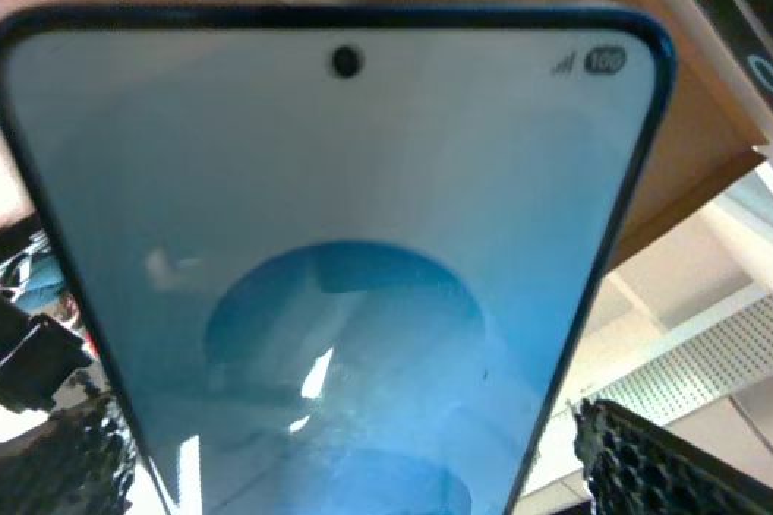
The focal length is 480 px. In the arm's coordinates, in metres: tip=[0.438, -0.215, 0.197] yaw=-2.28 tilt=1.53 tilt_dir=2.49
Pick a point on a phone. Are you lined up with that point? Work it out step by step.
Phone: at (330, 177)
Going straight down, the gripper lands at: (363, 420)
Error right in the image: about 0.036 m (measured in the arm's xy plane; from this camera angle, the point appears left of the landing spot)
Error up in the image: about 0.011 m
Image right, in the arm's axes = (cos(yaw), sin(yaw)) = (cos(-2.28), sin(-2.28)) = (-0.651, -0.759)
Image up, in the arm's axes = (-sin(yaw), cos(yaw)) = (0.759, -0.651)
Move = error right * image right + error up * image up = 0.036 * (-0.651, -0.759) + 0.011 * (0.759, -0.651) = (-0.015, -0.034) m
Goal = tip + move = (0.438, -0.215) + (-0.015, -0.034) = (0.423, -0.249) m
Distance to move = sqrt((-0.015)^2 + (-0.034)^2) = 0.037 m
Lined up (within 0.02 m)? 0.037 >= 0.02, so no
